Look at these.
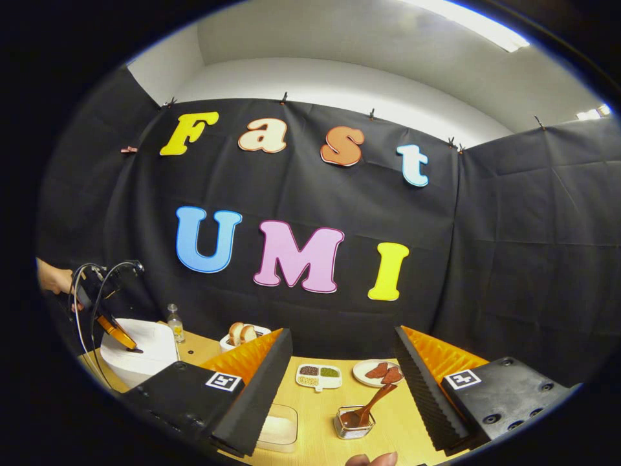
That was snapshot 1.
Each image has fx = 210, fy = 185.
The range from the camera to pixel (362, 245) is 898 millimetres.
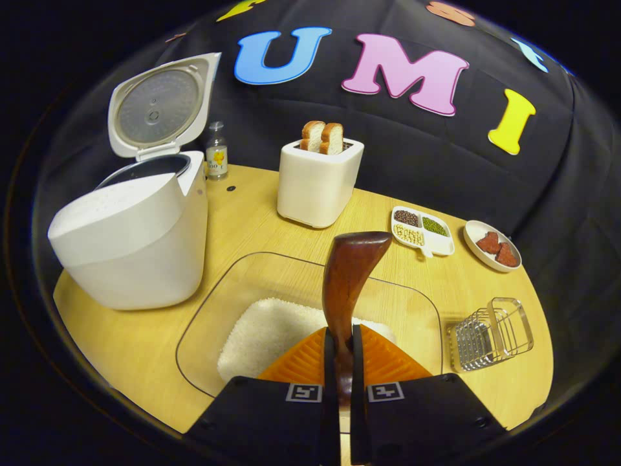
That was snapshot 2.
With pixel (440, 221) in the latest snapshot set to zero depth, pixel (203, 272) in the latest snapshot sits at -167 millimetres.
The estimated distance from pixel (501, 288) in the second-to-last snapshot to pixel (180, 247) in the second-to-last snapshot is 1454 millimetres.
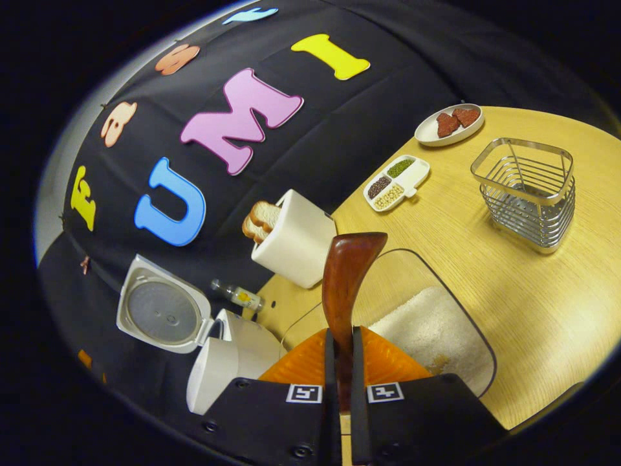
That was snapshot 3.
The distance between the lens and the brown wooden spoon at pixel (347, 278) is 100 millimetres.
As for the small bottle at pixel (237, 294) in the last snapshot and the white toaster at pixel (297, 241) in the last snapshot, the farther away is the small bottle.
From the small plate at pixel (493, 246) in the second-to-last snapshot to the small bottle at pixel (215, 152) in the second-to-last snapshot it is 811 millimetres.
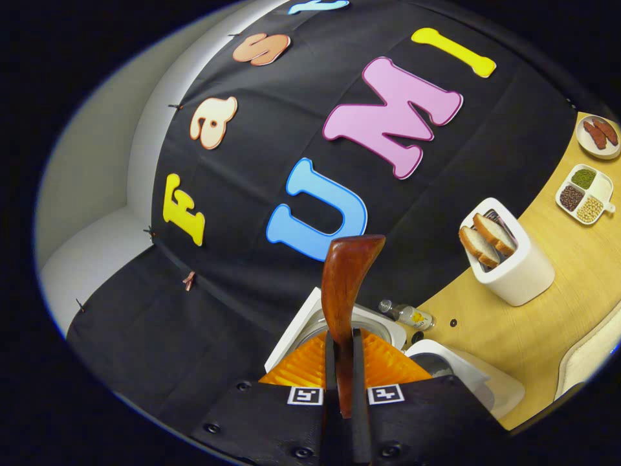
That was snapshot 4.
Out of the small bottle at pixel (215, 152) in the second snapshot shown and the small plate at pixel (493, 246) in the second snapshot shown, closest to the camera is the small plate.
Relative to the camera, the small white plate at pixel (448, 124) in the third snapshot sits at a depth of 352 millimetres.
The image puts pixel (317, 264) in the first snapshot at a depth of 873 millimetres.
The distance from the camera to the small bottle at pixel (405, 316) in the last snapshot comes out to 496 millimetres.
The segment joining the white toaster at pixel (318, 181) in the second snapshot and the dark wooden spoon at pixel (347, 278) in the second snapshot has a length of 282 millimetres.
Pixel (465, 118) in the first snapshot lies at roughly 1130 millimetres from the camera.
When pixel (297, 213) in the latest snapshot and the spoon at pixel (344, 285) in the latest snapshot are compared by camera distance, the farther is pixel (297, 213) in the latest snapshot.
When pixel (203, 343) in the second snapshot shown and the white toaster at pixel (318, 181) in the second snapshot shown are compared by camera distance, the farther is the white toaster at pixel (318, 181) in the second snapshot shown.
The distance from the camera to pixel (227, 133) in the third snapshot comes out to 578 millimetres.
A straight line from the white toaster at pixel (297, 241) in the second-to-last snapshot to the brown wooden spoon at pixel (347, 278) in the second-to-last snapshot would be 303 millimetres long.
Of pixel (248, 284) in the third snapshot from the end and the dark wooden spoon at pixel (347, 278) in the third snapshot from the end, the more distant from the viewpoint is pixel (248, 284) in the third snapshot from the end.
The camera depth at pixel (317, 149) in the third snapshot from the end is 359 millimetres.
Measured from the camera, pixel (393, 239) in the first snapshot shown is 912 millimetres away.
